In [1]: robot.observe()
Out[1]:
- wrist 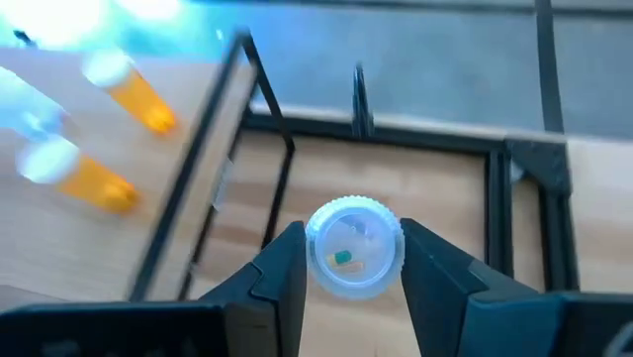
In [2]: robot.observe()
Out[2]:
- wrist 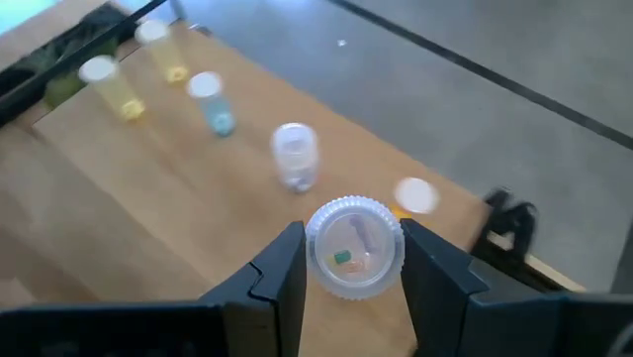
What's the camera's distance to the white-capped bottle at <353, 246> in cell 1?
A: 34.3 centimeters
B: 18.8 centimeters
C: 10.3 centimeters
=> C
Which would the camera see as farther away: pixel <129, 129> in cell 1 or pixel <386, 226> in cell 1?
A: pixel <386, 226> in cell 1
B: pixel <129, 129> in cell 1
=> B
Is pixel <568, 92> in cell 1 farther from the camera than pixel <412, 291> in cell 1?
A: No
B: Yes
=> B
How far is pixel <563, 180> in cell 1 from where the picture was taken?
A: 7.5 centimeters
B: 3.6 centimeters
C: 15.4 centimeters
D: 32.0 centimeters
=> D
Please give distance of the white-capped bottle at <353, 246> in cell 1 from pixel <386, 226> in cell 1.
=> 1.2 centimeters
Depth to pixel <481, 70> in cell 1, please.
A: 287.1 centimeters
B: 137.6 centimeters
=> B
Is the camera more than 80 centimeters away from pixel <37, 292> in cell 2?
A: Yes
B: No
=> B
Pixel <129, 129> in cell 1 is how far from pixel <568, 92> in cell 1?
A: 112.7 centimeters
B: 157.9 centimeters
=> B
